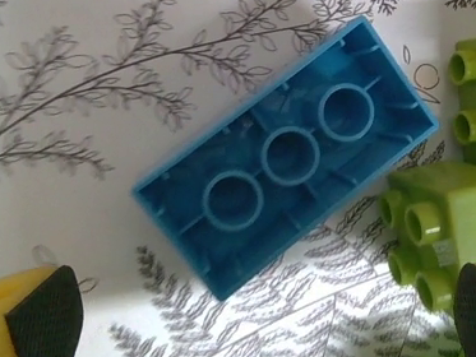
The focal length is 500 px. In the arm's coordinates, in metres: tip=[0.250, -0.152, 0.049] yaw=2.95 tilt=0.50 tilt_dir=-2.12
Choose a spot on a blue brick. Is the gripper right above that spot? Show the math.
Blue brick: pixel (286, 157)
Spot straight below the gripper: (251, 259)
Offset right in the image ≈ 0.009 m
Offset up in the image ≈ 0.023 m
Image right, in the arm's axes = (cos(yaw), sin(yaw)) = (cos(2.95), sin(2.95)) = (-0.982, 0.190)
Image up, in the arm's axes = (-sin(yaw), cos(yaw)) = (-0.190, -0.982)
Move = offset right × image right + offset up × image up = 0.009 × (-0.982, 0.190) + 0.023 × (-0.190, -0.982) = (-0.013, -0.021) m
Target = tip + move = (0.250, -0.152) + (-0.013, -0.021) = (0.237, -0.173) m
Distance to move = √((-0.013)² + (-0.021)²) = 0.025 m
Lined up (within 0.02 m)? 0.025 ≥ 0.02, so no
